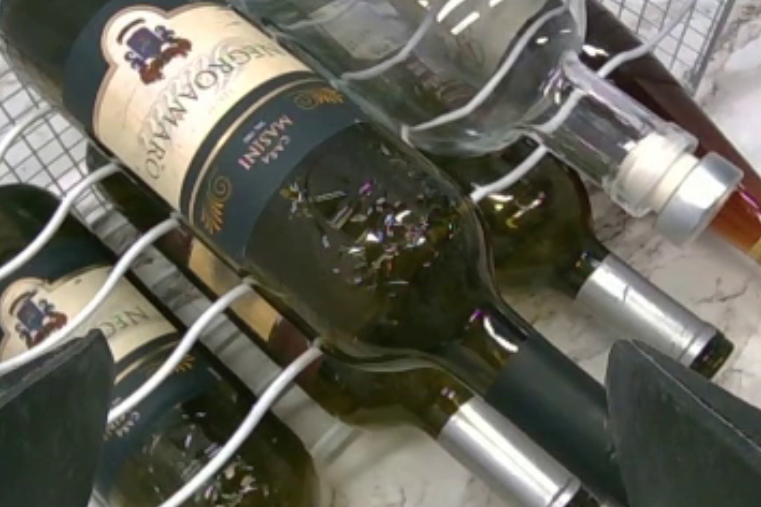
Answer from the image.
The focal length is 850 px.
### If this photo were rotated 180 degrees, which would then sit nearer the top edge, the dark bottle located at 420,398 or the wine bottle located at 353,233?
The dark bottle.

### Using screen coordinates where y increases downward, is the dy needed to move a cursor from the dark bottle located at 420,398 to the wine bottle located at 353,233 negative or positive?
Negative.

